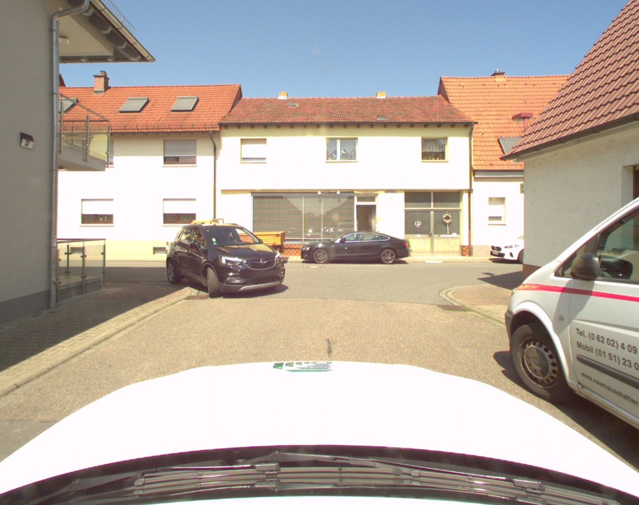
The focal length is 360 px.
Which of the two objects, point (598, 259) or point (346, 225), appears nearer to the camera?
point (598, 259)

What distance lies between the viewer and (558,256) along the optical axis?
10.8ft

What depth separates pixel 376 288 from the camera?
915 centimetres

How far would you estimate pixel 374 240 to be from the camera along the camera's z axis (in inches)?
612

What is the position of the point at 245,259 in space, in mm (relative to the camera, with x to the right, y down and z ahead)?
(-1636, 148, 7923)

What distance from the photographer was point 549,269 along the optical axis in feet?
11.1

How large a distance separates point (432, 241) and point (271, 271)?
12509 mm

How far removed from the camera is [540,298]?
3394 mm

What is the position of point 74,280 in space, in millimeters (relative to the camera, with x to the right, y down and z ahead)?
(-5396, 602, 7773)

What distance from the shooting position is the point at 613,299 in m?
2.58

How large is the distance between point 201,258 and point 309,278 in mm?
3252

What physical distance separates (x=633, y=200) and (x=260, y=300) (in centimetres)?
622

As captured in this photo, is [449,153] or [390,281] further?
[449,153]

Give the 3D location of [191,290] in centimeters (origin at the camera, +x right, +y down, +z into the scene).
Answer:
(-322, 92, 908)

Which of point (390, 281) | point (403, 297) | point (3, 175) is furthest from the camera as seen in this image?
point (390, 281)

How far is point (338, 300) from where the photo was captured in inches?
301

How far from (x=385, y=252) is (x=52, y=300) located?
11815 mm

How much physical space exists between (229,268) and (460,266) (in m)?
9.57

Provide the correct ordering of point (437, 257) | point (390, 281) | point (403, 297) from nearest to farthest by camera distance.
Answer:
point (403, 297), point (390, 281), point (437, 257)

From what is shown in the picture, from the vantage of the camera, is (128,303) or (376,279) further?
(376,279)

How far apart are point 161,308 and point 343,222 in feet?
53.4

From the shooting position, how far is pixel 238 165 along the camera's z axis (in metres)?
17.8

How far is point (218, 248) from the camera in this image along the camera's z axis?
320 inches
